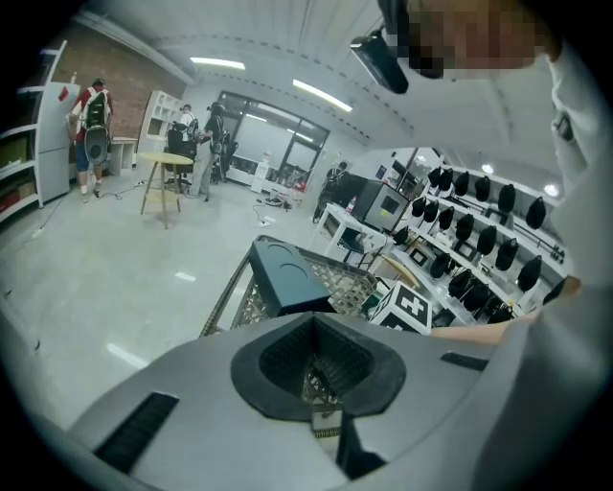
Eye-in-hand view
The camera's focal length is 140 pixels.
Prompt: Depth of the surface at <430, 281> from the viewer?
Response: About 46.0 inches.

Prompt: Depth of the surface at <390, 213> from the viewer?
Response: About 54.9 inches.

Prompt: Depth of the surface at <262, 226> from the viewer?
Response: About 84.7 inches.

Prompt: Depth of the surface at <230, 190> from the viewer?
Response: About 120.1 inches.

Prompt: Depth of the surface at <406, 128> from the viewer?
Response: About 83.4 inches.

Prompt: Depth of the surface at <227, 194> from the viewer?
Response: About 110.1 inches.

